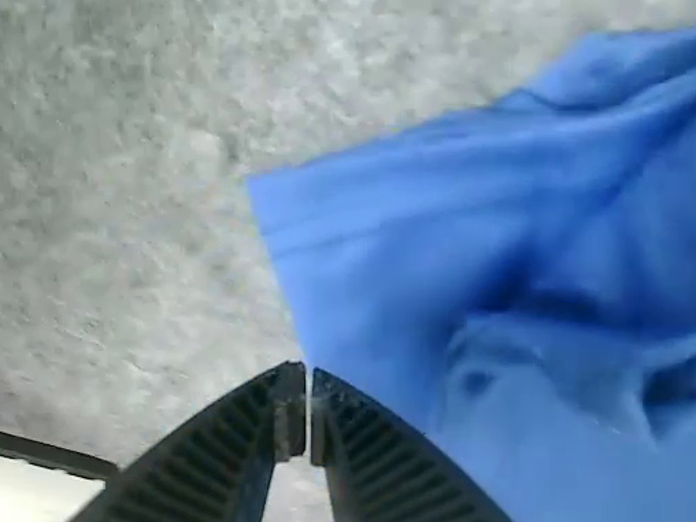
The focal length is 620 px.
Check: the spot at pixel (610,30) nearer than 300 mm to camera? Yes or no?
Yes
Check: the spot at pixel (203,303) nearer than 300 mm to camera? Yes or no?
Yes
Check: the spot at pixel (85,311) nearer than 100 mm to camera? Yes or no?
No
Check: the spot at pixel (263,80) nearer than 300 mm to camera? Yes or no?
Yes
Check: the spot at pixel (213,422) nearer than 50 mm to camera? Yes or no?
No
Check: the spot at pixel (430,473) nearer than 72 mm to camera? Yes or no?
No
